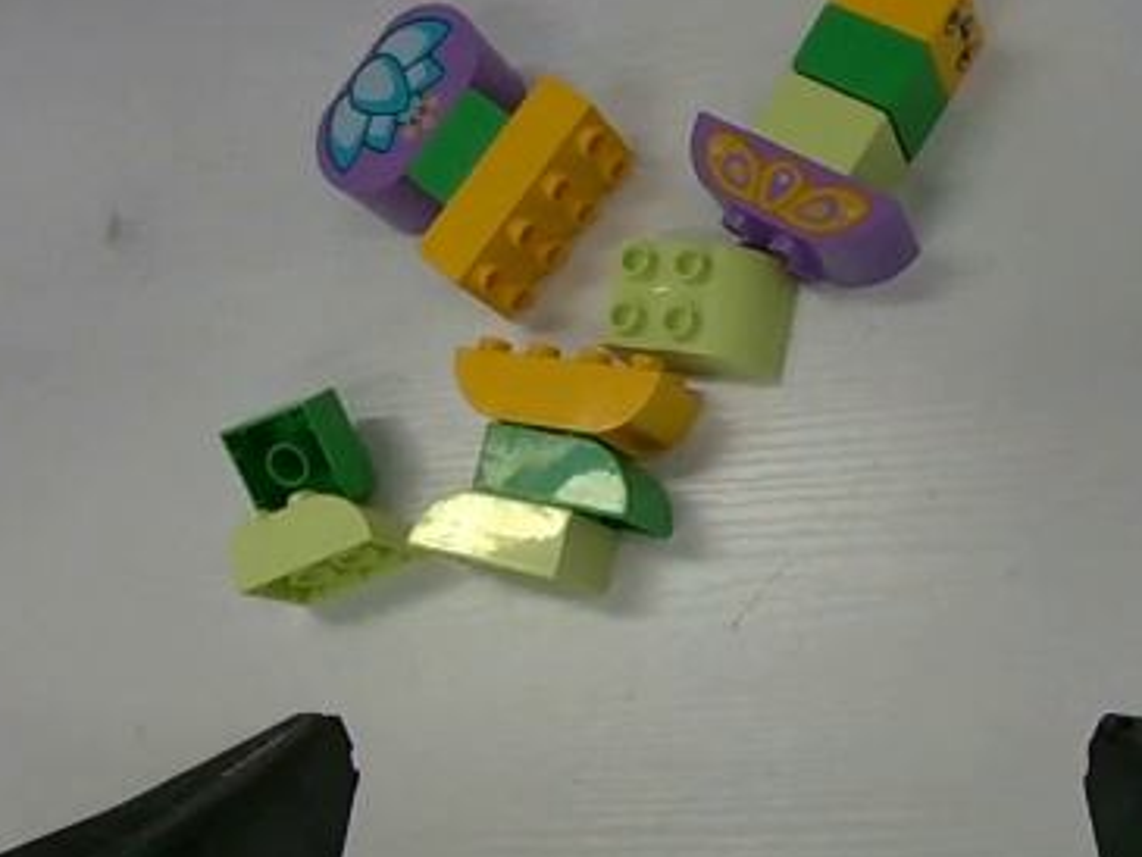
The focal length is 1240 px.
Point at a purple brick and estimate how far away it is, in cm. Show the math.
Position in the image: (427, 57)
Endpoints: (354, 197), (477, 31)
Apparent span = sqrt((477 - 354)^2 + (197 - 31)^2) = 207 px
Actual span: about 6.0 cm
Depth = focal length * actual span / apparent span = 1240 * 6.0 / 207 = 35.9 cm
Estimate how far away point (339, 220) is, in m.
0.400
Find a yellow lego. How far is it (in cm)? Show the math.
Position in the image: (539, 186)
Endpoints: (464, 286), (595, 110)
Apparent span = sqrt((595 - 464)^2 + (286 - 110)^2) = 219 px
Actual span: about 6.1 cm
Depth = focal length * actual span / apparent span = 1240 * 6.1 / 219 = 34.5 cm
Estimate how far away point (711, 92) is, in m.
0.361
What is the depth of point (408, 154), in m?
0.355
